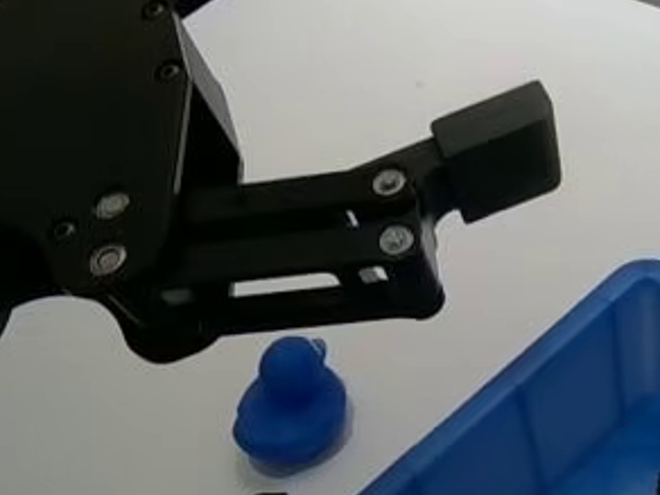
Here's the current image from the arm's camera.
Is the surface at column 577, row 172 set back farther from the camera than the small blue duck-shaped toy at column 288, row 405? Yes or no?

yes

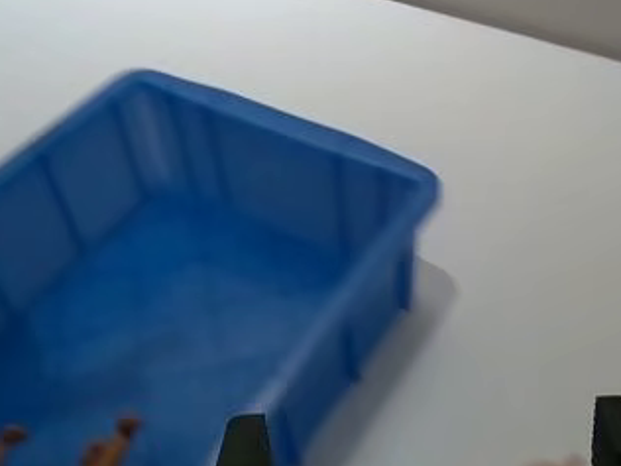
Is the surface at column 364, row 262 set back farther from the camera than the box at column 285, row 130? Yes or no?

no

